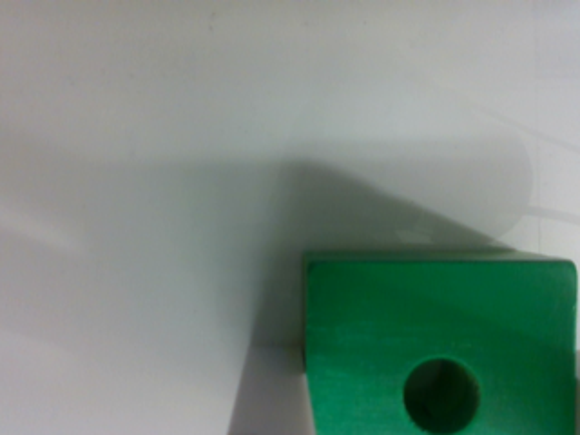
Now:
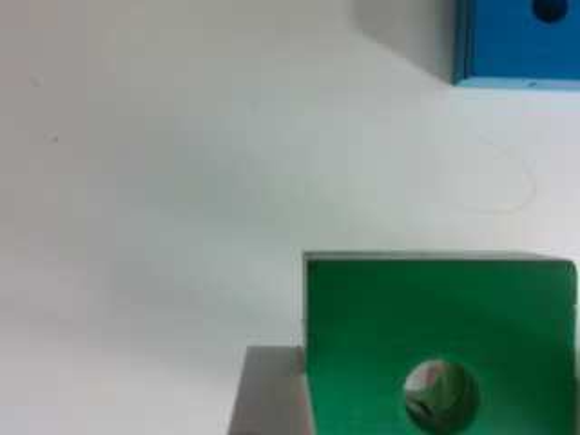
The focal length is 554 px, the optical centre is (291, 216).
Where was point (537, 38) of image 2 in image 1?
out of view
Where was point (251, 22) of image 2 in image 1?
out of view
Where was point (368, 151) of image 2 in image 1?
[433, 112]
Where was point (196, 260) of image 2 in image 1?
[95, 329]
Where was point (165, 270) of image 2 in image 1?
[34, 351]
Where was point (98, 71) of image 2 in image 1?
out of view
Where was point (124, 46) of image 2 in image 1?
out of view
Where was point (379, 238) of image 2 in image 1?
hidden
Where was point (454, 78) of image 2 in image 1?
out of view
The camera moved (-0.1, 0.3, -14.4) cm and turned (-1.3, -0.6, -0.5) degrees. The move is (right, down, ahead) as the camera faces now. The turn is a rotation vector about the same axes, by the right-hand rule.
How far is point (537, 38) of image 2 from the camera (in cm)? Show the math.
Match in image 1: out of view, so can't triangulate
Depth by eye ≈ 26.1 cm
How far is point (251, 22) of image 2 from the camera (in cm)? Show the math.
Match in image 1: out of view, so can't triangulate
Depth by eye ≈ 29.0 cm
